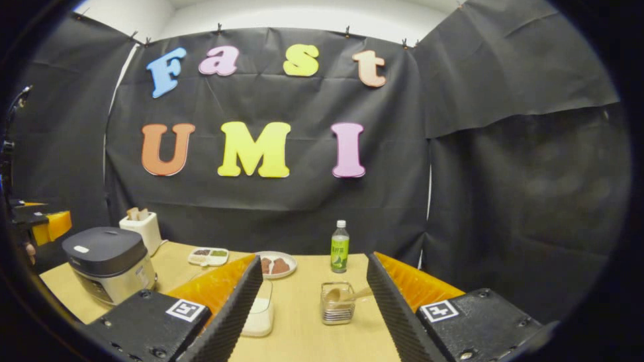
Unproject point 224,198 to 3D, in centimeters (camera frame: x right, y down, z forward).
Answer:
(-46.3, 9.6, 93.4)

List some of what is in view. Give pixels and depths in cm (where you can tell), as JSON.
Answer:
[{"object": "clear rice container", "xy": [257, 319]}, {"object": "holder", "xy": [337, 306], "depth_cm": 40.5}, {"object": "cooker", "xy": [108, 257]}]

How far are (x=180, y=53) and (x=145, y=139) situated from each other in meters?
0.595

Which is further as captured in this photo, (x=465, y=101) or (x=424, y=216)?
(x=424, y=216)

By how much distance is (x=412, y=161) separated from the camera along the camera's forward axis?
105.9 centimetres

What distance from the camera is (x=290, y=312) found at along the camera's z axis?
0.445m

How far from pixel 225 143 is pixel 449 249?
1.258m

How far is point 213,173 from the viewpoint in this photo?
923 millimetres

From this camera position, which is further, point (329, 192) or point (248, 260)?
point (329, 192)

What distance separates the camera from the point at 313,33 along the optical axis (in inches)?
38.08

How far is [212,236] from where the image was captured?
0.913m

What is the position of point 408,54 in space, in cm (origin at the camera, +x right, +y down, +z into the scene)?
(56.5, -90.1, 104.4)

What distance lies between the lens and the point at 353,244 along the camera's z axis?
3.442ft

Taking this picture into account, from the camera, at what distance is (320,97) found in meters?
1.014

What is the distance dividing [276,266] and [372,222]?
0.561m

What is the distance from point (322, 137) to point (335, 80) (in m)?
0.374

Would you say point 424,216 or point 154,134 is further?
point 424,216

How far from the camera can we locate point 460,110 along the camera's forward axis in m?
0.771
